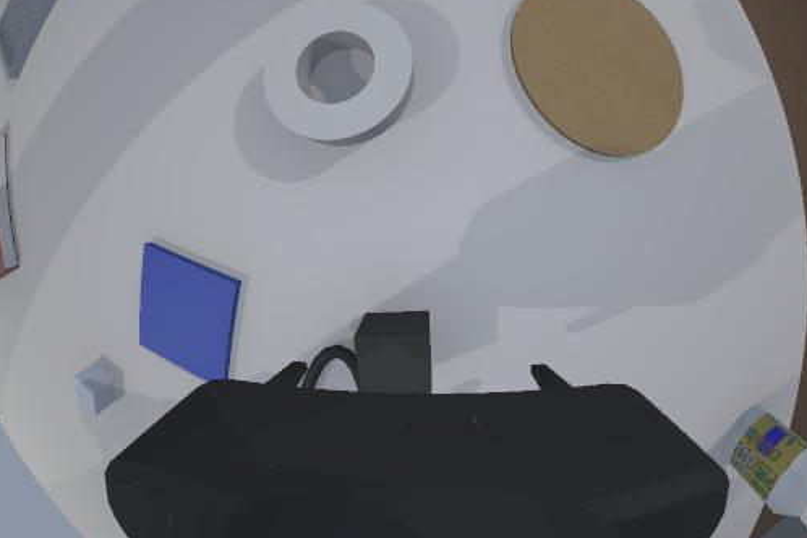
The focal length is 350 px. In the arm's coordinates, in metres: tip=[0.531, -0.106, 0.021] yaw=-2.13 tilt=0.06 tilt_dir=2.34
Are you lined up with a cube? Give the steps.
Cube: at (94, 388)
Going straight down, the gripper lands at: (419, 349)
Offset right in the image ≈ -0.222 m
Offset up in the image ≈ -0.045 m
Image right, in the arm's axes = (cos(yaw), sin(yaw)) = (cos(-2.13), sin(-2.13)) = (-0.531, -0.848)
Image up, in the arm's axes = (-sin(yaw), cos(yaw)) = (0.848, -0.531)
Move = offset right · image right + offset up · image up = -0.222 · (-0.531, -0.848) + (-0.045) · (0.848, -0.531) = (0.080, 0.212) m
New position = tip + move = (0.531, -0.106) + (0.080, 0.212) = (0.611, 0.106) m
Length of the move = √(0.080² + 0.212²) = 0.227 m
Lined up (within 0.02 m)? 0.227 ≥ 0.02, so no
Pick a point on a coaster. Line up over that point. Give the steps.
Coaster: at (597, 65)
Going straight down, the gripper lands at: (419, 349)
Offset right in the image ≈ 0.080 m
Offset up in the image ≈ 0.135 m
Image right, in the arm's axes = (cos(yaw), sin(yaw)) = (cos(-2.13), sin(-2.13)) = (-0.531, -0.848)
Image up, in the arm's axes = (-sin(yaw), cos(yaw)) = (0.848, -0.531)
Move = offset right · image right + offset up · image up = 0.080 · (-0.531, -0.848) + 0.135 · (0.848, -0.531) = (0.072, -0.140) m
New position = tip + move = (0.531, -0.106) + (0.072, -0.140) = (0.603, -0.246) m
Length of the move = √(0.072² + (-0.140)²) = 0.157 m
Lined up already (within 0.02 m)? 0.157 ≥ 0.02, so no
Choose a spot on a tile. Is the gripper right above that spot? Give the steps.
Tile: at (187, 311)
Going straight down, the gripper lands at: (419, 349)
Offset right in the image ≈ -0.121 m
Offset up in the image ≈ 0.015 m
Image right, in the arm's axes = (cos(yaw), sin(yaw)) = (cos(-2.13), sin(-2.13)) = (-0.531, -0.848)
Image up, in the arm's axes = (-sin(yaw), cos(yaw)) = (0.848, -0.531)
Move = offset right · image right + offset up · image up = -0.121 · (-0.531, -0.848) + 0.015 · (0.848, -0.531) = (0.077, 0.095) m
New position = tip + move = (0.531, -0.106) + (0.077, 0.095) = (0.608, -0.011) m
Length of the move = √(0.077² + 0.095²) = 0.122 m
Lined up (within 0.02 m)? 0.122 ≥ 0.02, so no
